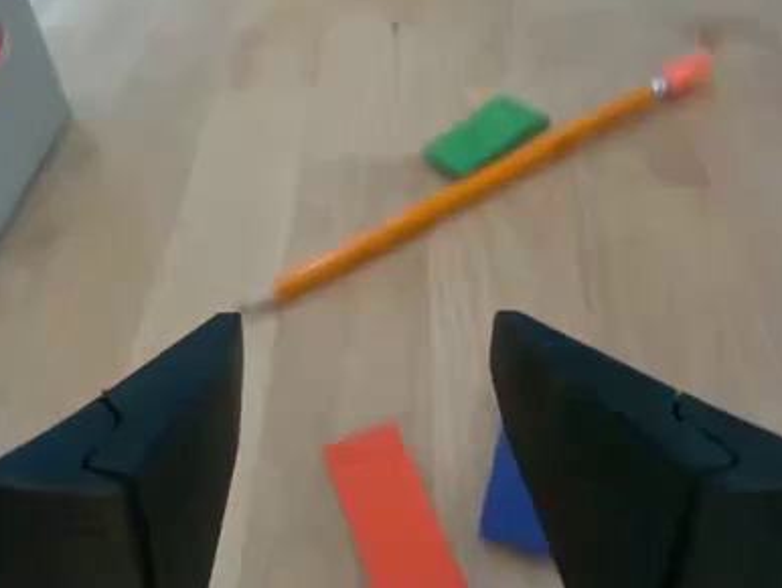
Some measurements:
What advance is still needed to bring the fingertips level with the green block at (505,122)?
Something like 14.8 centimeters.
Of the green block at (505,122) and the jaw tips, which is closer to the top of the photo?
The green block at (505,122) is nearer the top of the photo than the jaw tips.
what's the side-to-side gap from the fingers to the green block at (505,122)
Something like 6.2 centimeters right.
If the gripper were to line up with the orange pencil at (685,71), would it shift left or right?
right
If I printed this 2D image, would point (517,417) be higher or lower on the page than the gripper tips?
In the 2D image, point (517,417) appears lower than the gripper tips.
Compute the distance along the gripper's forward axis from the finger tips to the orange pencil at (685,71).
Something like 16.0 centimeters.
